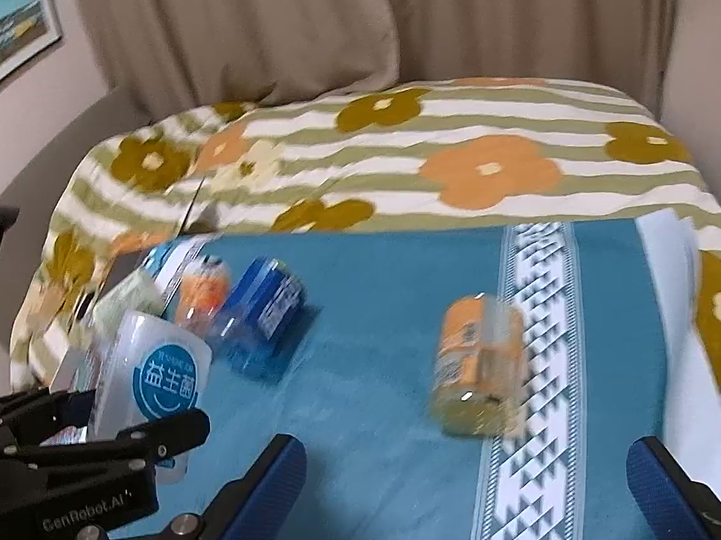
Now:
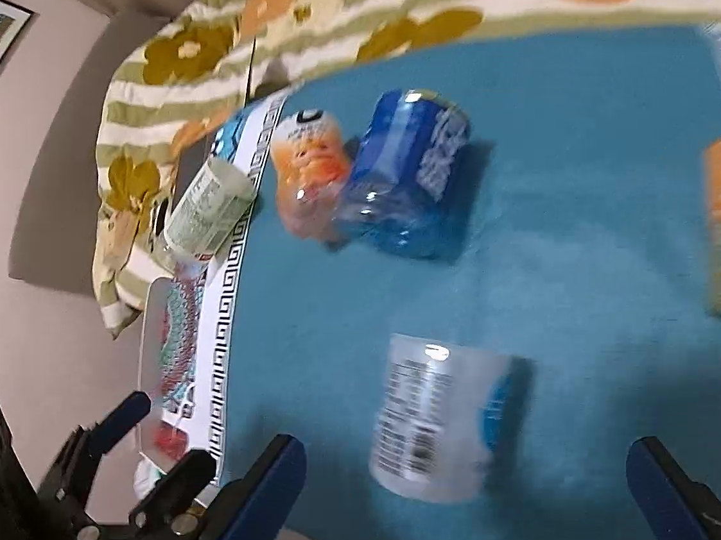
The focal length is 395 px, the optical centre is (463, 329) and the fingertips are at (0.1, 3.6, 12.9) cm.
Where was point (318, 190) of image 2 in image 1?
[202, 315]
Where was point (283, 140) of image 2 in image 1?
[191, 273]
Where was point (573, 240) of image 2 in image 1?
[354, 378]
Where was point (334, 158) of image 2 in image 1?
[218, 295]
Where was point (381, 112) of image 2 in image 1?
[250, 270]
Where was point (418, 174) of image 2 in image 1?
[260, 317]
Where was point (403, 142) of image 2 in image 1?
[256, 294]
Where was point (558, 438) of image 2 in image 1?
[313, 517]
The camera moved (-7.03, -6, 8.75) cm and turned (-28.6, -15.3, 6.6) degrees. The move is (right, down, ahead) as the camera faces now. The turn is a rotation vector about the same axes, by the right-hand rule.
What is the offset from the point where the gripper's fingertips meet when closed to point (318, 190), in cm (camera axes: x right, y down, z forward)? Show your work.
Same point in image 1: (202, 315)
Lens distortion: too large to triangulate
Depth ≈ 22.0 cm
Right of the camera ≈ -8.9 cm
Down from the camera ≈ -8.5 cm
Offset = (right, down, depth) − fingertips = (-8.9, -8.5, 22.0) − (0.1, 3.6, 12.9) = (-9.0, -12.1, 9.1) cm
Between the fingers? no
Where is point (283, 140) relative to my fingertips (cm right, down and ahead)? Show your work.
Same point in image 1: (191, 273)
Lens distortion: too large to triangulate
Depth ≈ 23.4 cm
Right of the camera ≈ -12.7 cm
Down from the camera ≈ -13.4 cm
Offset = (right, down, depth) − fingertips = (-12.7, -13.4, 23.4) − (0.1, 3.6, 12.9) = (-12.8, -17.0, 10.5) cm
Between the fingers? no
